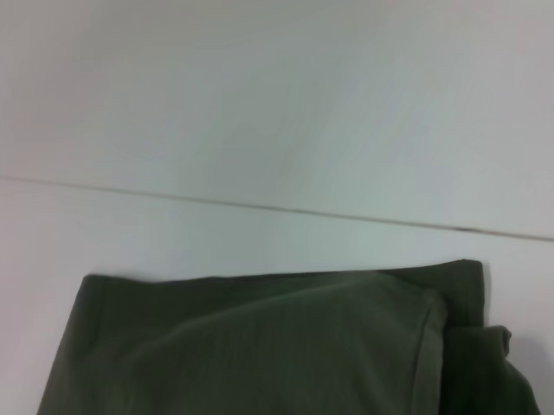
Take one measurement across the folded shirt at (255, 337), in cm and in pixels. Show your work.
Physical size ~ 28.6 cm
Edges: (62, 337), (510, 337)
Apparent size = 510 - 62 = 448 px
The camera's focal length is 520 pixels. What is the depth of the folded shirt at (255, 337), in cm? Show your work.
Distance from the camera = focal length * physical size / apparent size = 520 * 28.6 / 448 = 33.2 cm
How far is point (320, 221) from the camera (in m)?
0.369
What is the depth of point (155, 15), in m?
0.604
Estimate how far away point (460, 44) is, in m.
0.442
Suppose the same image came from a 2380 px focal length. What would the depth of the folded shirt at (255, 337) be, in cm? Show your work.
Distance from the camera = focal length * physical size / apparent size = 2380 * 28.6 / 448 = 151.9 cm
